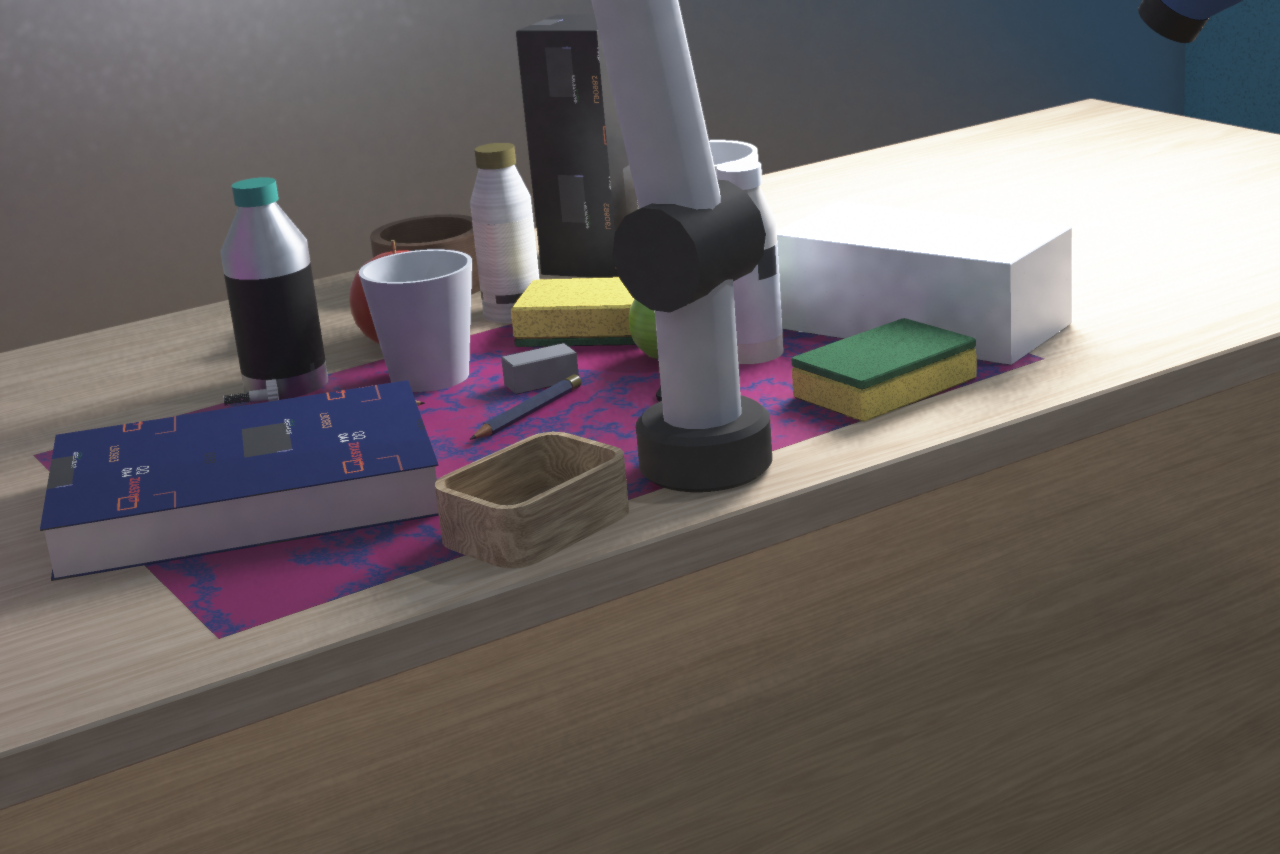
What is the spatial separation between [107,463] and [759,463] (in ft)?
1.29

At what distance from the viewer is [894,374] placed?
1.18 m

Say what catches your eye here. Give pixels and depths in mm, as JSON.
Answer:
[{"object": "book", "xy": [237, 479], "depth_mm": 1083}, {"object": "tray", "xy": [540, 515], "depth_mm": 1014}]

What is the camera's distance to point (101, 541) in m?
1.05

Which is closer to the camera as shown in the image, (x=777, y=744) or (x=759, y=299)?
(x=759, y=299)

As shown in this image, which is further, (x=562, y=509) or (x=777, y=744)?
(x=777, y=744)

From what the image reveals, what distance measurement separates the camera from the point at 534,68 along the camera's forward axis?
146.0cm

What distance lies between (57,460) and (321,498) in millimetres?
185

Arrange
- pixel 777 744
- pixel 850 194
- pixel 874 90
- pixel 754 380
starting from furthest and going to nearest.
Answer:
pixel 874 90, pixel 777 744, pixel 850 194, pixel 754 380

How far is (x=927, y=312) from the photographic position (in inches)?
49.98

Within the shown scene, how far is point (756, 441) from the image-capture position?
1090mm

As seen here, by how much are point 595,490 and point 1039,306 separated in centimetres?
38.8

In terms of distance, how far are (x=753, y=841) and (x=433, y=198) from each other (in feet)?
6.85

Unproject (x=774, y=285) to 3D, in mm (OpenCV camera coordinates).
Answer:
(93, -97, 1277)

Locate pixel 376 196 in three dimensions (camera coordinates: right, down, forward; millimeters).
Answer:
(-559, -489, 3933)

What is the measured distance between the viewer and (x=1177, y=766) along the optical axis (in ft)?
7.57

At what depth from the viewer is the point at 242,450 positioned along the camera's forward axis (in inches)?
44.30

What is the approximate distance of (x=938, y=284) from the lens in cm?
125.6
